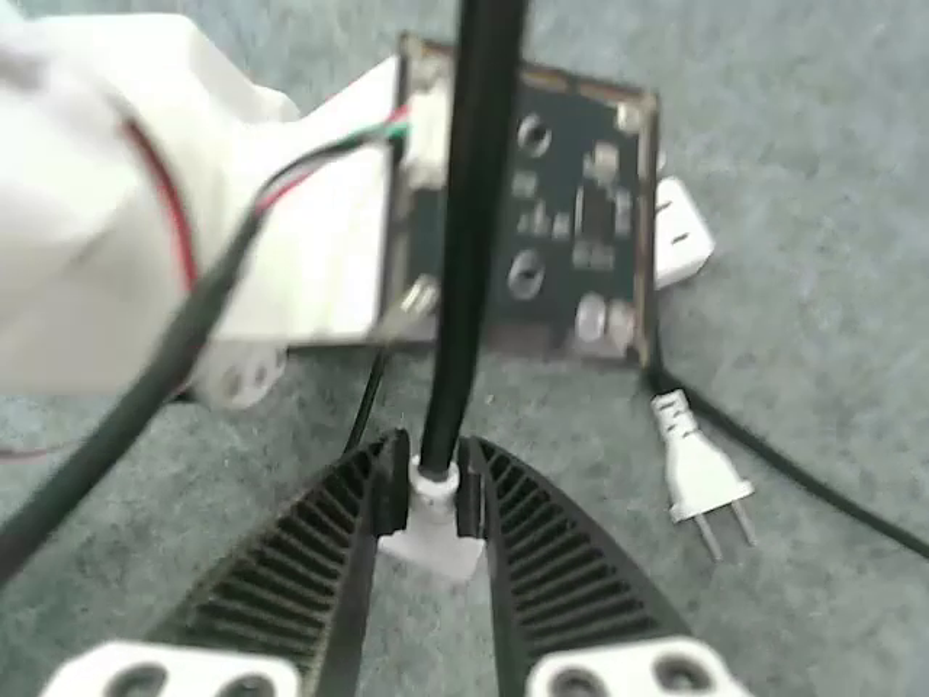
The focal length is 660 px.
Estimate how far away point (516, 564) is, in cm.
9.5
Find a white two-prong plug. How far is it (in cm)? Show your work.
Location: (704, 482)
Edges: (671, 495), (726, 455)
Size in the image = sqrt((726 - 671)^2 + (495 - 455)^2) = 68 px
Actual size ≈ 2.3 cm
Depth = focal length * actual size / size in the image = 660 * 2.3 / 68 = 22.3 cm
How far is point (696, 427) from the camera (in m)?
0.220
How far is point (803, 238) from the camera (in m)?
0.247
